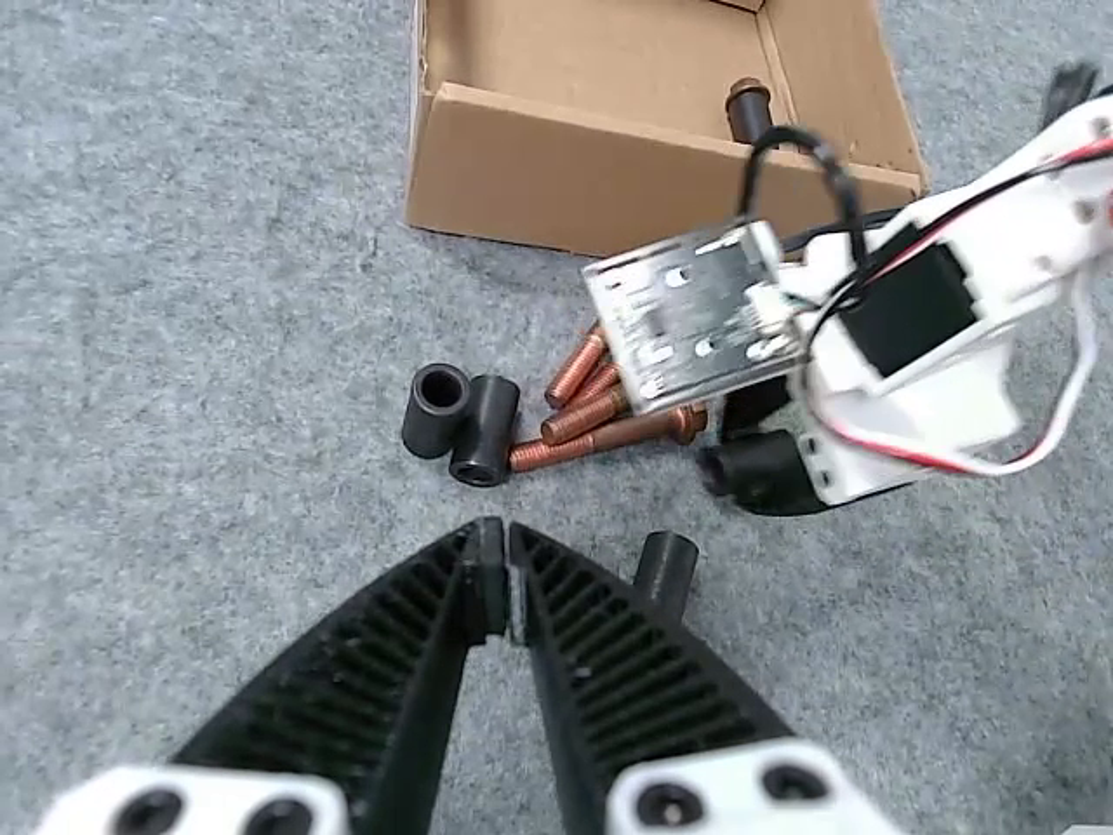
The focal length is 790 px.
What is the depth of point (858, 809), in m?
0.07
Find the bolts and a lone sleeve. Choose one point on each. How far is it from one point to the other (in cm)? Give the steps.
Bolts: at (609, 409), depth ≈ 25.7 cm
Lone sleeve: at (661, 571), depth ≈ 23.7 cm
Gap in the image plane ≈ 5.0 cm
Depth gap = 25.7 − 23.7 = 2.0 cm
Distance = √(gap in the image plane² + depth gap²) = √(5.0² + 2.0²) = 5.4 cm
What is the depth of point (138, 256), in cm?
25.2
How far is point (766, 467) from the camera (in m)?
0.23
